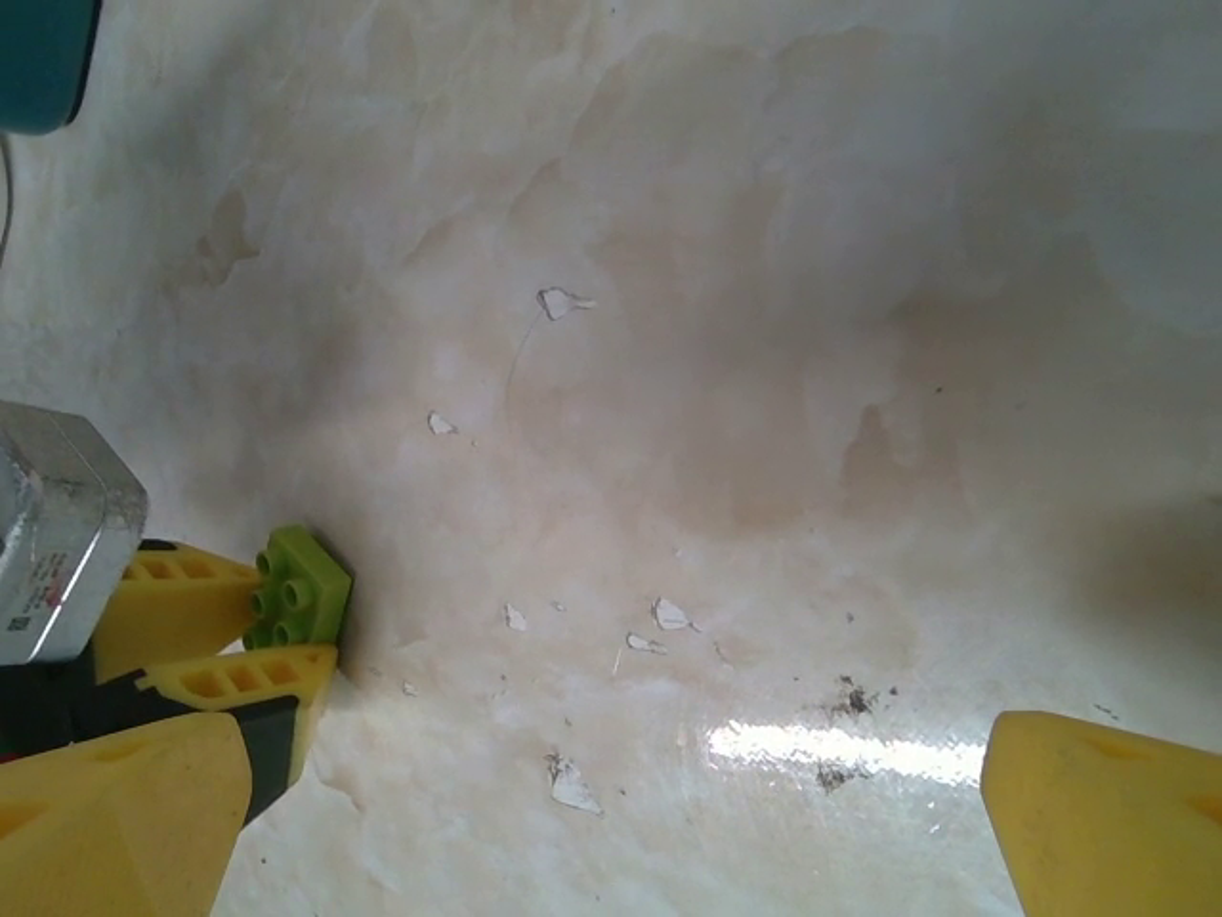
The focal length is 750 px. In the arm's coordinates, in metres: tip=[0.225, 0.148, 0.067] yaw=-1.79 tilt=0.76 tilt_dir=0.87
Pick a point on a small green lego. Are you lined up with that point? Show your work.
Small green lego: at (298, 602)
Where the gripper would land if lowered vertically: (817, 630)
Offset right in the picture ≈ -0.157 m
Offset up in the picture ≈ -0.022 m, after correcting for the viewing angle (in raw pixels, the point is above the landing spot)
Picture right, in the arm's axes = (cos(yaw), sin(yaw)) = (cos(-1.79), sin(-1.79)) = (-0.217, -0.976)
Picture up, in the arm's axes = (-sin(yaw), cos(yaw)) = (0.976, -0.217)
Move = offset right × picture right + offset up × picture up = -0.157 × (-0.217, -0.976) + (-0.022) × (0.976, -0.217) = (0.013, 0.158) m
New position = tip + move = (0.225, 0.148) + (0.013, 0.158) = (0.238, 0.306) m
Length of the move = √(0.013² + 0.158²) = 0.159 m
Lined up (within 0.02 m)? 0.159 ≥ 0.02, so no
